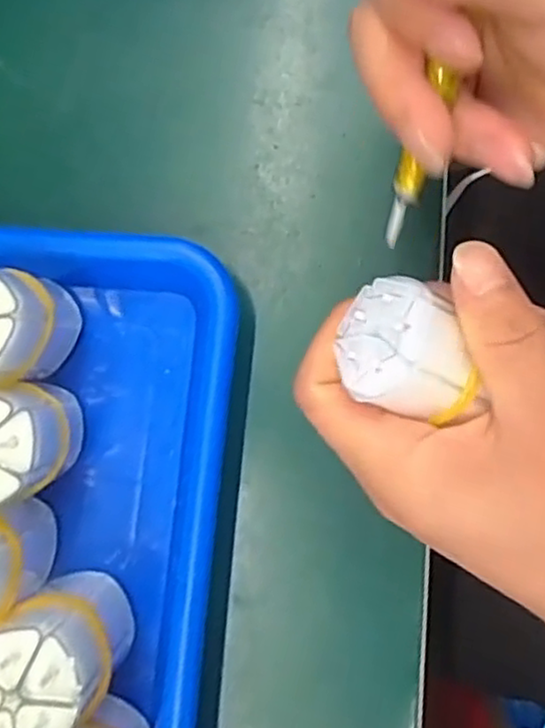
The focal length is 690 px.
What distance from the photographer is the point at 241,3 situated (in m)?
0.298

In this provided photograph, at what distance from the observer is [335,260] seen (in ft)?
0.981

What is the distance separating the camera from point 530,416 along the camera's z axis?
199mm

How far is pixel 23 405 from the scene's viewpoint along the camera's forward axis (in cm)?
25.4

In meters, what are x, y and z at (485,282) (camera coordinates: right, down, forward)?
(0.065, -0.025, 0.201)

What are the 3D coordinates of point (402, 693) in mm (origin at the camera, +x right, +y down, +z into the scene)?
(53, 117, 299)

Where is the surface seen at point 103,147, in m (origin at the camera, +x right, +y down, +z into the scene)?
(-0.074, -0.099, 0.307)

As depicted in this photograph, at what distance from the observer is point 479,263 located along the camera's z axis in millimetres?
203

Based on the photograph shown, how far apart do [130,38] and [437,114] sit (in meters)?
0.192

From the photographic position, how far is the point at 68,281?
30.6cm

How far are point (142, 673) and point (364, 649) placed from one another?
8.4 centimetres

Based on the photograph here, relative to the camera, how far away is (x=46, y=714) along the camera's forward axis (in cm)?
25.0

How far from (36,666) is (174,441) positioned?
0.085m

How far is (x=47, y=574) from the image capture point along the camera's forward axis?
11.88 inches

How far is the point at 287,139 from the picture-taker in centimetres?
30.0
